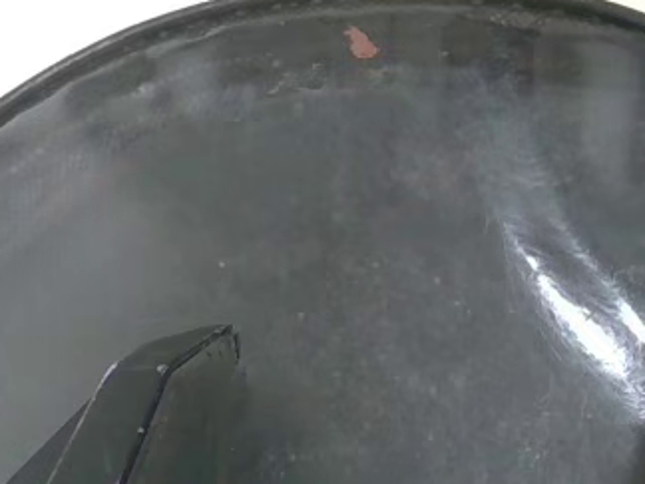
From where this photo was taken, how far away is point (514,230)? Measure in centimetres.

11 centimetres.

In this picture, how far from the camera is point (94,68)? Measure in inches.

6 inches.

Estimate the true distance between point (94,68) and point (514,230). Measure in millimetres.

80 millimetres.

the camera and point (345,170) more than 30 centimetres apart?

No.

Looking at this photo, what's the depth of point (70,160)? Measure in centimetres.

13 centimetres.

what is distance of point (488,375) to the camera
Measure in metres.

0.10 metres.

